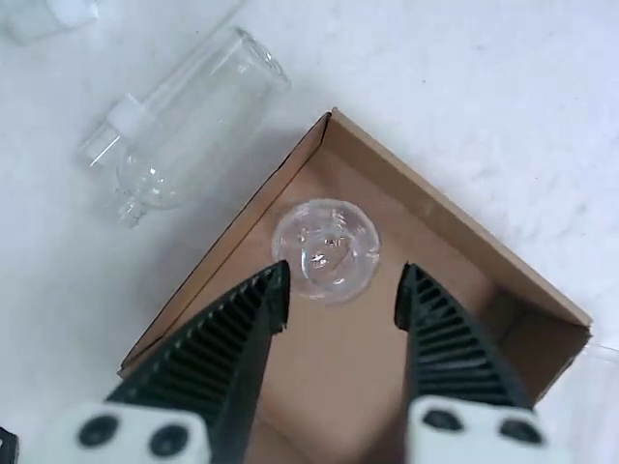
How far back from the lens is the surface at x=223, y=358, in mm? 95
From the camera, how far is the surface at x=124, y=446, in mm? 68
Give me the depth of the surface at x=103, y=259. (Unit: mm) 246
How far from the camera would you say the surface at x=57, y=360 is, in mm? 241
